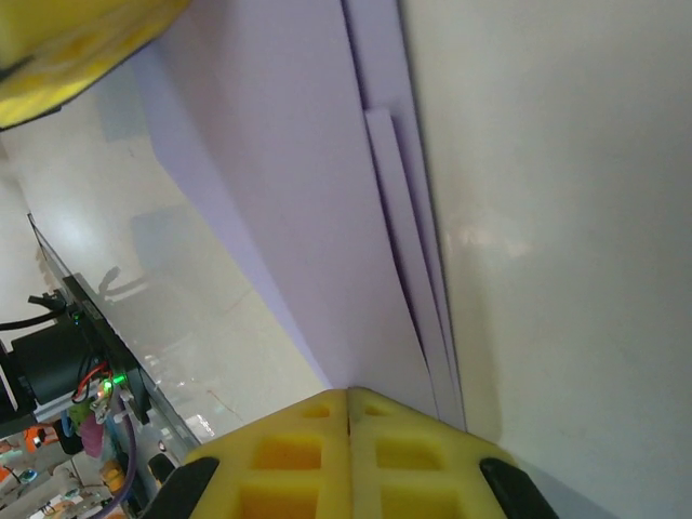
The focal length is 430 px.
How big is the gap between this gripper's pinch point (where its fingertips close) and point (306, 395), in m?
0.023

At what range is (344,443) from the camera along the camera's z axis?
0.223 feet

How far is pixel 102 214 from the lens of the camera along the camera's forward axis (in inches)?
9.05

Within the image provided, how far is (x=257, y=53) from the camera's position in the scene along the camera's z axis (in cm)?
7.7

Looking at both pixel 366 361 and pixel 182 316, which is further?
pixel 182 316

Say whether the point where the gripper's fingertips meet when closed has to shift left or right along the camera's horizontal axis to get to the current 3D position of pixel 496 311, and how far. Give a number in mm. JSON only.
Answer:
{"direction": "right", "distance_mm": 20}

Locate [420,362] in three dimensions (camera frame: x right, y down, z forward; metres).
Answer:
(0.013, 0.018, 0.074)

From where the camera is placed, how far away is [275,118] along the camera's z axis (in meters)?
0.080

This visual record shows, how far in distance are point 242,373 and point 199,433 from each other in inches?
4.63

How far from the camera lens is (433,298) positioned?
0.216 feet

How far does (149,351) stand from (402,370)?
23.3 cm

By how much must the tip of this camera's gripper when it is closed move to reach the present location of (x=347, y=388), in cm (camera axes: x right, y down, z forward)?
(-0.1, -0.6, -0.4)

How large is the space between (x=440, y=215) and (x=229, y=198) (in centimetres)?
6.4

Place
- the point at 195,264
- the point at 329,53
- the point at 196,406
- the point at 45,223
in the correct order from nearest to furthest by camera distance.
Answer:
the point at 329,53 < the point at 195,264 < the point at 196,406 < the point at 45,223

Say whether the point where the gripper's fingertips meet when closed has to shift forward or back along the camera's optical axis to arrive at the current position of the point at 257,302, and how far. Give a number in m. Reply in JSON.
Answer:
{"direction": "forward", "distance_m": 0.022}

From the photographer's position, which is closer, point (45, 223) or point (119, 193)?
point (119, 193)

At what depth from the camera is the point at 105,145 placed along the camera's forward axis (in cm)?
17.6

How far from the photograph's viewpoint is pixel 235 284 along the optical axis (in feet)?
0.405

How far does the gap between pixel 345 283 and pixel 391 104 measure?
0.036 metres

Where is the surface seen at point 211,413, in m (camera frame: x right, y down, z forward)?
(-0.063, 0.073, 0.201)

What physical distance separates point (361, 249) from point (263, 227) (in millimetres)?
33

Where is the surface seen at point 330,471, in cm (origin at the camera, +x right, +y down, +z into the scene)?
(-0.2, 3.0, 6.1)

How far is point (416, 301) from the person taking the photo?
69 millimetres

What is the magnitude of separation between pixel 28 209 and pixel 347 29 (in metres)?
0.692

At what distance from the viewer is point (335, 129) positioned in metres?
0.069

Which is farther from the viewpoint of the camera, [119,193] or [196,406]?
[196,406]

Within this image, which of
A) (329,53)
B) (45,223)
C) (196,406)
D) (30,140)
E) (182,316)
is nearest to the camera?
(329,53)
